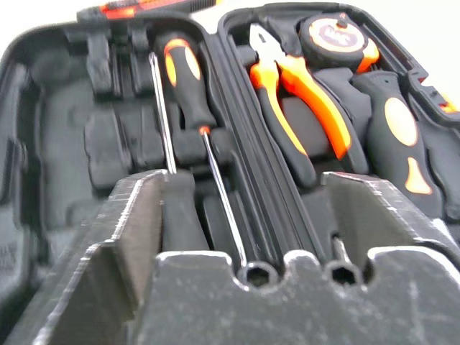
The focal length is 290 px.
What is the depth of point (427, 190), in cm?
16.0
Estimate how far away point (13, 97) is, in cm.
17.3
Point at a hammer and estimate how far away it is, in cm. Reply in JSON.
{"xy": [403, 136], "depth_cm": 17.6}
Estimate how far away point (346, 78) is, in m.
0.21
